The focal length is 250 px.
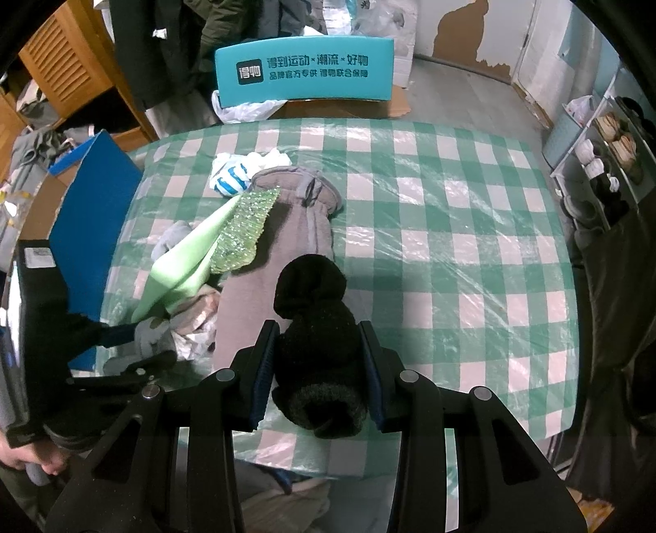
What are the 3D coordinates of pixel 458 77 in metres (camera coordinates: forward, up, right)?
(0.960, 1.056, 0.794)

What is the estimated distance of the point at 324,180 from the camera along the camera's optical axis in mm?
220

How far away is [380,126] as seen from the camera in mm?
284

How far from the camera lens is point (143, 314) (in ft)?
0.664

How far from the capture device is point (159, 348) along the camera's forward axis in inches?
7.24

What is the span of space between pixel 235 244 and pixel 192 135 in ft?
0.824

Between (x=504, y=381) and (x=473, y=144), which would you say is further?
(x=473, y=144)

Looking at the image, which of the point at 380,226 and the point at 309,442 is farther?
the point at 380,226

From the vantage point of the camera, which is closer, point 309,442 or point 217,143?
point 309,442

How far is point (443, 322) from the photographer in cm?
21.8

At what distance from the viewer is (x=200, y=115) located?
0.685 meters

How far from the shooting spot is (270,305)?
0.679 feet

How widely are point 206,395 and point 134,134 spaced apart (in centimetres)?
99.6

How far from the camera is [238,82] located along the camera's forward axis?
1.256 ft

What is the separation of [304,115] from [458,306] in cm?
46.0

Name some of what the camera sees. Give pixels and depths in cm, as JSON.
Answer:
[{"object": "black knitted sock", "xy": [314, 324], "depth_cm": 10.5}, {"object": "checked table", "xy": [451, 230], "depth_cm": 25.0}]

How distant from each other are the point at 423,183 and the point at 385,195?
52mm

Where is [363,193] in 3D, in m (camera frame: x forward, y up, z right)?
(0.275, 0.081, 0.052)
